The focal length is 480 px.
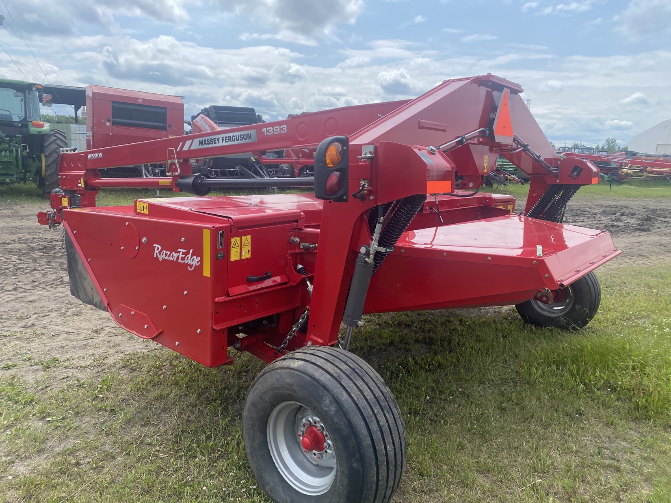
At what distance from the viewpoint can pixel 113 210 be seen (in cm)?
311

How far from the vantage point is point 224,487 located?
7.33ft

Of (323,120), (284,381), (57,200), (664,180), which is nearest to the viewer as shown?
(284,381)

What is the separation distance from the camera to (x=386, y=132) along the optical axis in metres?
2.10

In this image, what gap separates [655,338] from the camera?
3466 mm

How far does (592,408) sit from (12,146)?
11.9 meters

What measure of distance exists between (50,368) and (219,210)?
5.91ft

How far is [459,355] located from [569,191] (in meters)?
1.48

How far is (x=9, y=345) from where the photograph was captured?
11.9 feet

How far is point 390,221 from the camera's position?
6.78 feet

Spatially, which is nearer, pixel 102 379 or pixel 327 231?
pixel 327 231

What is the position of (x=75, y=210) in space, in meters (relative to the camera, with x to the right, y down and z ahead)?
(-1.66, -0.26, 3.09)

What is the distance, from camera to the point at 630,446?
251 centimetres

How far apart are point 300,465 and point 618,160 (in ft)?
59.8

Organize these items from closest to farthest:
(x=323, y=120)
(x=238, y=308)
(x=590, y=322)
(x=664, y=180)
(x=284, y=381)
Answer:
(x=284, y=381) < (x=238, y=308) < (x=323, y=120) < (x=590, y=322) < (x=664, y=180)

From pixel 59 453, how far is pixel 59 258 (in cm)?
451

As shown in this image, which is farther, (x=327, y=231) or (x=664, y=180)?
(x=664, y=180)

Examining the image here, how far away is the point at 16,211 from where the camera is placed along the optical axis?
9761 mm

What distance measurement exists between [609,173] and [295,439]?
21644 mm

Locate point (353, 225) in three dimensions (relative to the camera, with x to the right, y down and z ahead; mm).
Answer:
(78, -112, 2119)

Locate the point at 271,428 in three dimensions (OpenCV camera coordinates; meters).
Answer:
(-0.28, 0.79, 2.15)

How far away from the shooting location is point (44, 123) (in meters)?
10.5

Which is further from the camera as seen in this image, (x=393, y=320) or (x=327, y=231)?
(x=393, y=320)
